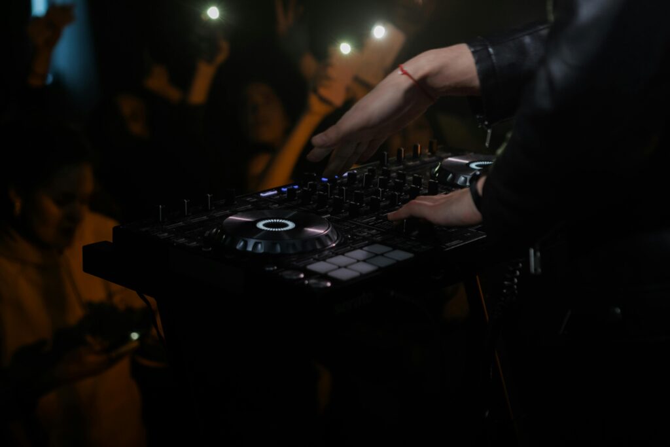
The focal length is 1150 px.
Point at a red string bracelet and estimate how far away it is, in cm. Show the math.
Pixel: (417, 82)
Opposite edges: (398, 65), (435, 101)
Span in the image = sqrt((435 - 398)^2 + (101 - 65)^2) = 52 px
Real span ≈ 6.5 cm
Depth = focal length * real span / span in the image = 1150 * 6.5 / 52 = 143.8 cm
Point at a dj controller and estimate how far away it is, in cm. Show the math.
Pixel: (309, 230)
Opposite edges: (88, 268), (490, 163)
Span in the image = sqrt((490 - 88)^2 + (268 - 163)^2) = 415 px
Real span ≈ 50.9 cm
Depth = focal length * real span / span in the image = 1150 * 50.9 / 415 = 141.0 cm
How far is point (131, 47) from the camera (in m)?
1.591
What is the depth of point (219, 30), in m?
1.701
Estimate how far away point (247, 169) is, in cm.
180.2
